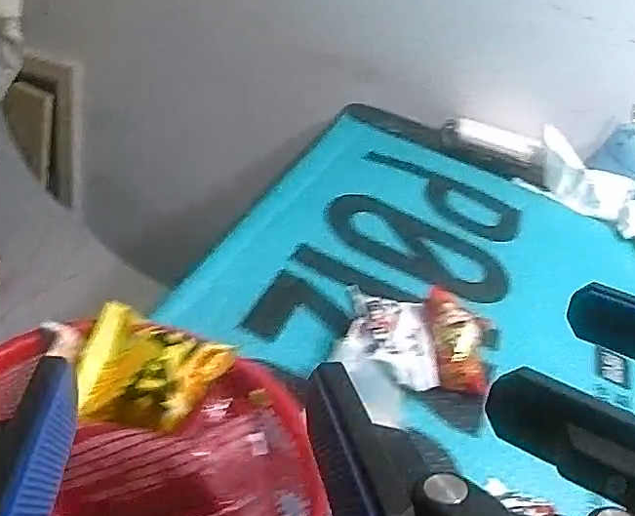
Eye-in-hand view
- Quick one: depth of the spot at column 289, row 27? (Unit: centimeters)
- Close to 73.7 cm.
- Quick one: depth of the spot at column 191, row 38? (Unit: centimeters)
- Close to 78.3 cm.
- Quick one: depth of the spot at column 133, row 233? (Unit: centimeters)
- Close to 101.8 cm.
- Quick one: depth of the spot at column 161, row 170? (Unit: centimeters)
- Close to 92.3 cm.
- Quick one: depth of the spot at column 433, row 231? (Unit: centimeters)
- Close to 52.9 cm.
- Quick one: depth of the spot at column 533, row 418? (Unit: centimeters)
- Close to 12.7 cm.
